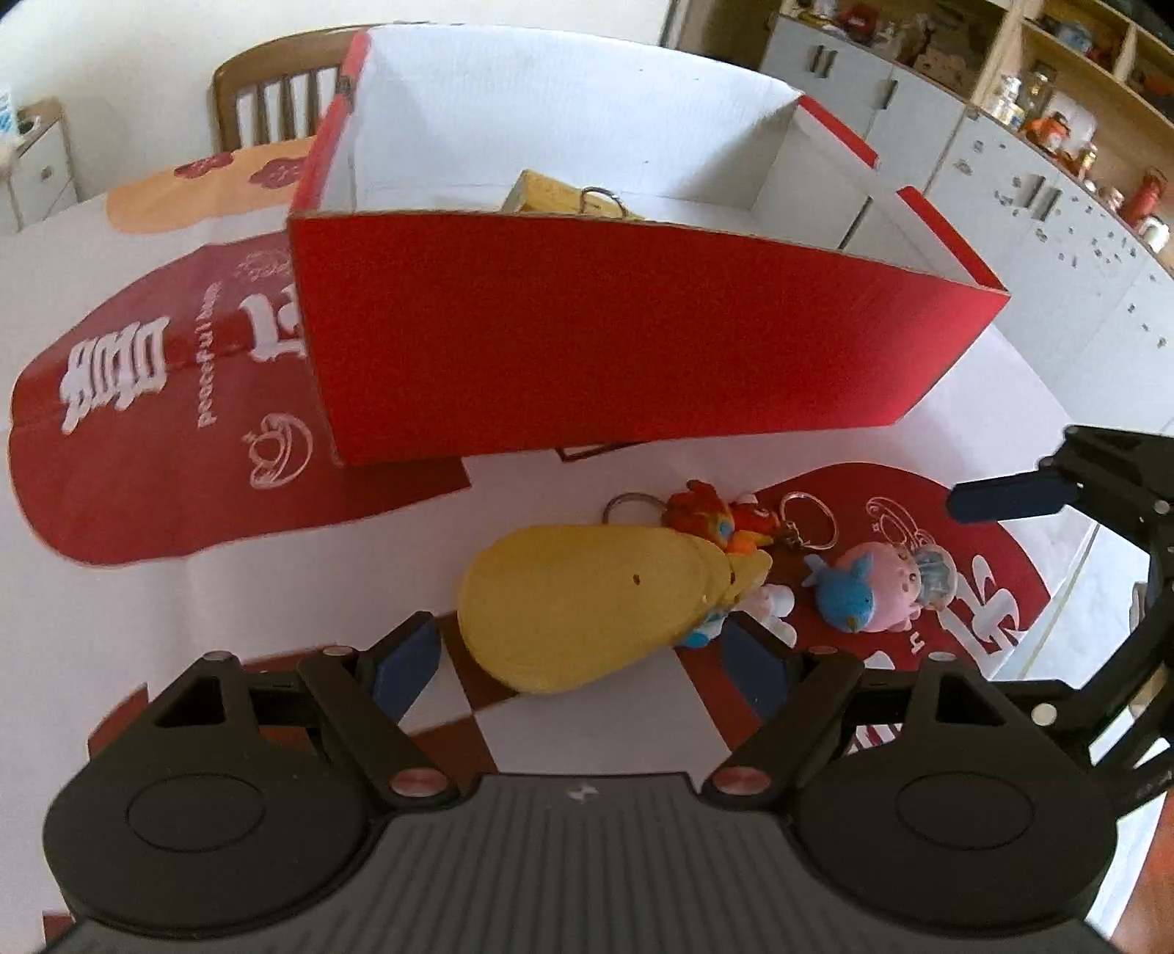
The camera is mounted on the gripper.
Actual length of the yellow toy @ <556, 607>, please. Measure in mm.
78
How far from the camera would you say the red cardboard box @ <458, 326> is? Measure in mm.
140
